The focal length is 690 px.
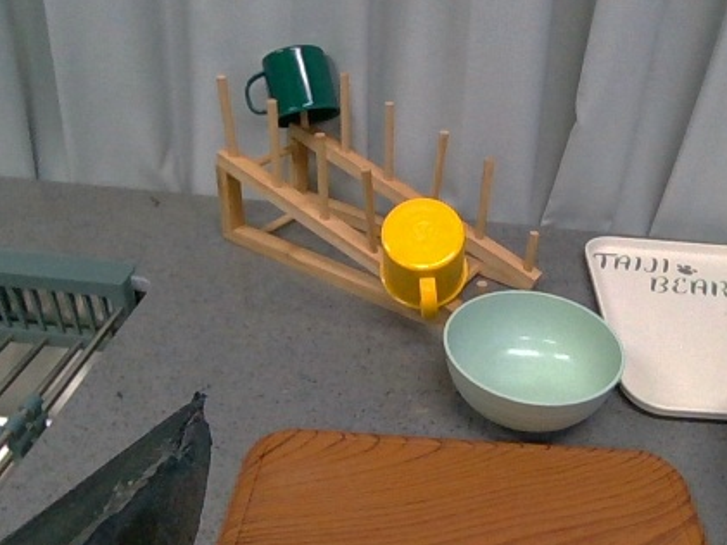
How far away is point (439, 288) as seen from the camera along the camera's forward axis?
0.565 metres

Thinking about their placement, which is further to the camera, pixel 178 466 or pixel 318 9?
pixel 318 9

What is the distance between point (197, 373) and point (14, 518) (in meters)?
0.165

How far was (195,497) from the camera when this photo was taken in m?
0.095

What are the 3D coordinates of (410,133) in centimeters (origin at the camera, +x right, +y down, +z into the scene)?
(5.3, -15.3, 76.7)

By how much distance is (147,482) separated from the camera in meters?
0.081

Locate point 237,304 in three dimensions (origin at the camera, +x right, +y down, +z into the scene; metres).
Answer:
(-0.116, 0.030, 0.653)

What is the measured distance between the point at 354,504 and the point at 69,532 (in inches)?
15.11

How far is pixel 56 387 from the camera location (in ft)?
1.962

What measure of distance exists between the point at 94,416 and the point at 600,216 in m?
0.560

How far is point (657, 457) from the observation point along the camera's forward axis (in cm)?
47.0

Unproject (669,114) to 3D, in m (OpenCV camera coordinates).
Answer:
(0.324, -0.168, 0.710)

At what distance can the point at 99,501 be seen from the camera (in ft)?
0.255

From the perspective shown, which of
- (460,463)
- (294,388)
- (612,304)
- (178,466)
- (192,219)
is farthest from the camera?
(192,219)

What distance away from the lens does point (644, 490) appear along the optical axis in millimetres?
443

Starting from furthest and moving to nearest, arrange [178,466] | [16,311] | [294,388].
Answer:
[16,311] → [294,388] → [178,466]

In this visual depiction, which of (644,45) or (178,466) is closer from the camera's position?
(178,466)

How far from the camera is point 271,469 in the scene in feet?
1.517

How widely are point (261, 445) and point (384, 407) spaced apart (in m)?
0.099

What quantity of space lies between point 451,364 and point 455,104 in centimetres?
35.8

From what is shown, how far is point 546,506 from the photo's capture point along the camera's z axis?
43.3 cm

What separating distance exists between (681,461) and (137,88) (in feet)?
2.192
